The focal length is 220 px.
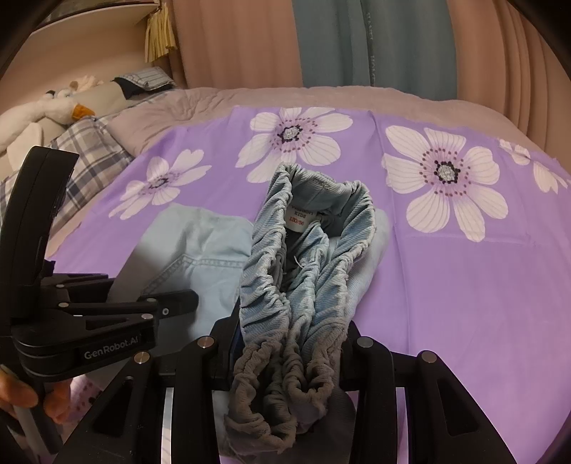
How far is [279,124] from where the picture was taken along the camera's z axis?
370mm

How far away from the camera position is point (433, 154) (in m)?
0.250

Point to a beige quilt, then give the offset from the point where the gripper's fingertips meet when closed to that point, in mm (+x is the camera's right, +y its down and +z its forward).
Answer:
[178,107], offset (-452, -612, 596)

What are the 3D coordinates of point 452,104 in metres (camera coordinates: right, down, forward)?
(0.763, -0.643, 0.652)

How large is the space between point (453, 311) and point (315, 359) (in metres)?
0.135

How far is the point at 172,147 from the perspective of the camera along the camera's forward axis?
0.462 meters

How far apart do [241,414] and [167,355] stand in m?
0.037

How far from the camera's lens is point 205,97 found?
850mm

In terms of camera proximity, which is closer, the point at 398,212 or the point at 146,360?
the point at 146,360

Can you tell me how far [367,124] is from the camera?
0.981ft

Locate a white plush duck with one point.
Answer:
(54, 107)

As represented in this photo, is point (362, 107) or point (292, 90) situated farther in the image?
point (292, 90)

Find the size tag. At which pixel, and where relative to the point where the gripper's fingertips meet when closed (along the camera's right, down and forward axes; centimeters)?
(299, 217), offset (0.6, -5.2, -0.8)

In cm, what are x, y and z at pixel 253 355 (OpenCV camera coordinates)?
(-1.3, 4.3, 7.8)

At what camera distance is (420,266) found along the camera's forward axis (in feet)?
0.564

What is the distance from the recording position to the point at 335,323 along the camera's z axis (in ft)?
0.277

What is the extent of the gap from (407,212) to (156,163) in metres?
0.522

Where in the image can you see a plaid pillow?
[86,143]

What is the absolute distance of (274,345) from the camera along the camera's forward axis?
0.265ft

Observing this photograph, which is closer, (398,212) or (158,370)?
(158,370)

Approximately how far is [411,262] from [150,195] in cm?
44.2

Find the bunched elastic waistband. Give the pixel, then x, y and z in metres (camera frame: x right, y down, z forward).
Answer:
[303,257], at (0.009, 0.007, 0.119)
